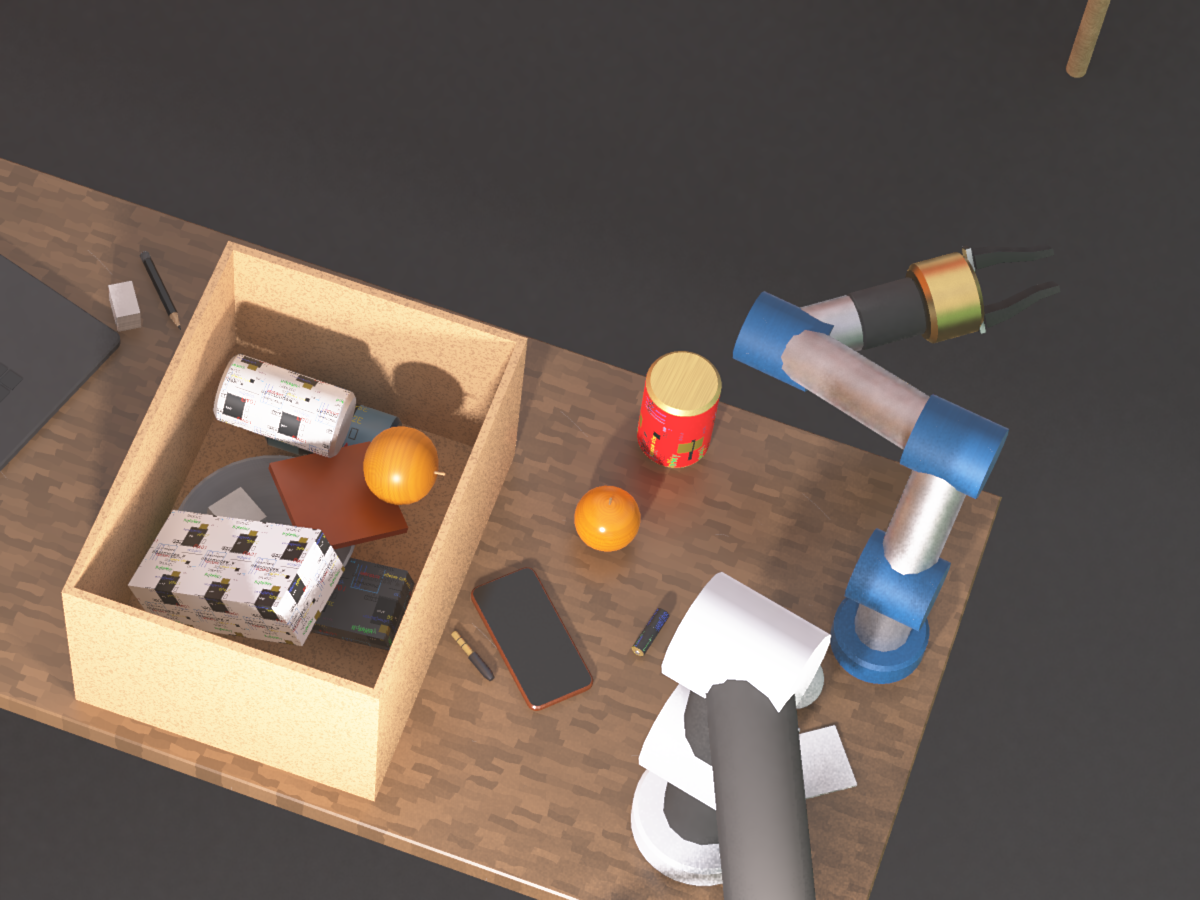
For this image, determine the depth of the surface at 915,779.

Around 4.08 m

the depth at the surface at 894,288?

Around 3.23 m

What is the distance between the camera and the block at 124,306?

Around 3.37 m

From the camera's point of view, is the pencil at 160,287 or the surface at 430,887 farther away?

The surface at 430,887

